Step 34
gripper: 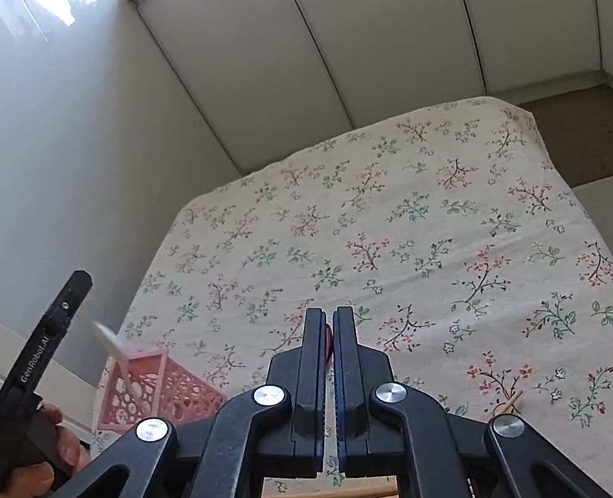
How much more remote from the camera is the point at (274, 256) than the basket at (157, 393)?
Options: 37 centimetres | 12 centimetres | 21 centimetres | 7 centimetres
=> 21 centimetres
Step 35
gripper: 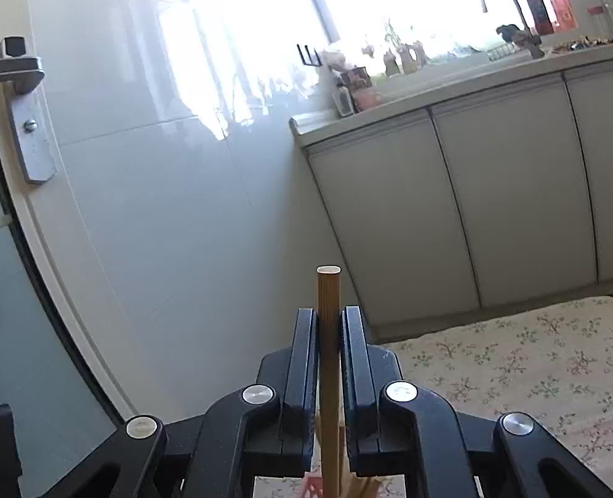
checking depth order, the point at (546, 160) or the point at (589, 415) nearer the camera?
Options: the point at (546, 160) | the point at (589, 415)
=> the point at (589, 415)
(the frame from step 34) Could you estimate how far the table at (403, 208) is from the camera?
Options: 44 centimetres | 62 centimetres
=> 44 centimetres
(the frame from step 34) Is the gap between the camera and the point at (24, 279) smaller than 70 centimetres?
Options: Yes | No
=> Yes
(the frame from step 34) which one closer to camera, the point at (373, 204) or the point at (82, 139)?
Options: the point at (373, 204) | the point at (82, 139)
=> the point at (373, 204)
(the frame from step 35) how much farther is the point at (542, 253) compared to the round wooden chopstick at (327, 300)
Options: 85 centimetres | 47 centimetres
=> 85 centimetres
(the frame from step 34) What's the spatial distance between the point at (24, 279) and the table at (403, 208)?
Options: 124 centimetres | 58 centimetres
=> 58 centimetres
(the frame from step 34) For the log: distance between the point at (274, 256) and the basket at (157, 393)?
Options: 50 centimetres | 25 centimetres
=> 25 centimetres
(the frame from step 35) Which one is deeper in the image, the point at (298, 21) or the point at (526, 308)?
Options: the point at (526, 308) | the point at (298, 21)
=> the point at (298, 21)
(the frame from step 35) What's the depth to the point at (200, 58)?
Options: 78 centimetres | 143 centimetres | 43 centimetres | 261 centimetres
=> 78 centimetres
